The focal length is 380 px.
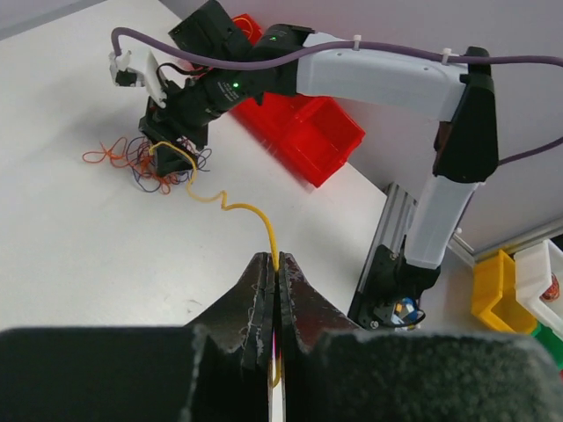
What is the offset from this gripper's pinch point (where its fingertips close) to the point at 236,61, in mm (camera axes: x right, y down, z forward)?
(-50, -189, 282)

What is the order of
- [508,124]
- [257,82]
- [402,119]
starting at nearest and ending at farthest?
[257,82] → [508,124] → [402,119]

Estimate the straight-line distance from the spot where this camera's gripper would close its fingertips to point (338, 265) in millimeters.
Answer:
570

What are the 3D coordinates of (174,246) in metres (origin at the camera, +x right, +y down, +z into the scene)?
(-0.154, 0.051, 0.550)

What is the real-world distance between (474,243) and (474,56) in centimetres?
67.4

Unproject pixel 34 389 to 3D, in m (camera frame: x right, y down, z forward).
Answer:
(-0.019, 0.014, 0.030)

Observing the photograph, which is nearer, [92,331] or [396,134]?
[92,331]

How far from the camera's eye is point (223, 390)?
45mm

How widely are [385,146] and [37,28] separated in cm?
70.0

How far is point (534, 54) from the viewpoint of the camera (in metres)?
0.649

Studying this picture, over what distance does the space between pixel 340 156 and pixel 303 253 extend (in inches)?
8.25

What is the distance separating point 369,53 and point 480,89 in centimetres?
11.7

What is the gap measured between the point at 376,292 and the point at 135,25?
672 mm

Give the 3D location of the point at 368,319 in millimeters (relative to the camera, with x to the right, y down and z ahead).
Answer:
(153, 192, 673)

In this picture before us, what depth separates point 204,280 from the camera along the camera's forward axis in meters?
0.550

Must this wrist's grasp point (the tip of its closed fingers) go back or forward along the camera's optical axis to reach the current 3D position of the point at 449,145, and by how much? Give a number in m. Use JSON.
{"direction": "forward", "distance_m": 0.277}

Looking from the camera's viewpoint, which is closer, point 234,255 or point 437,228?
point 437,228

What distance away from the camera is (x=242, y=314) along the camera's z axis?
0.084 meters

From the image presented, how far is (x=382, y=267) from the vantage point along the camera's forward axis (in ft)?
2.470

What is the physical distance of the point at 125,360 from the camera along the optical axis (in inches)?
1.22

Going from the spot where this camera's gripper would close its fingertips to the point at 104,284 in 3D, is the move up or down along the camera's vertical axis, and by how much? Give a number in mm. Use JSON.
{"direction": "down", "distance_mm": 72}

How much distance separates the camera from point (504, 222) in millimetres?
883

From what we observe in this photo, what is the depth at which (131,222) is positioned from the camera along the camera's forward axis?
20.95 inches

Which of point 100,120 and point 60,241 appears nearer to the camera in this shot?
point 60,241

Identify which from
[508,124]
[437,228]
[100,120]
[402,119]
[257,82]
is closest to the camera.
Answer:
[257,82]

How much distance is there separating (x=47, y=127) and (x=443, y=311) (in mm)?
796

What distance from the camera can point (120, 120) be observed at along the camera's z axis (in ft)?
1.972
